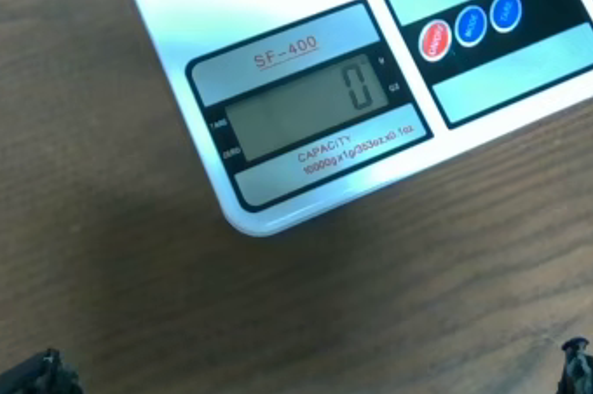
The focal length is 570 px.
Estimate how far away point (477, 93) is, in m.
0.20
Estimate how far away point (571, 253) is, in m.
0.20
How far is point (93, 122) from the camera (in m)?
0.20
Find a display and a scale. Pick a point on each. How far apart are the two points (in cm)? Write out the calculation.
Display: pixel (333, 95), depth ≈ 19.1 cm
Scale: pixel (375, 23), depth ≈ 19.7 cm
Difference in the image plane ≈ 3.0 cm
Depth difference = 19.7 - 19.1 = 0.6 cm
Distance = √(difference in the image plane² + depth difference²) = √(3.0² + 0.6²) = 3.1 cm
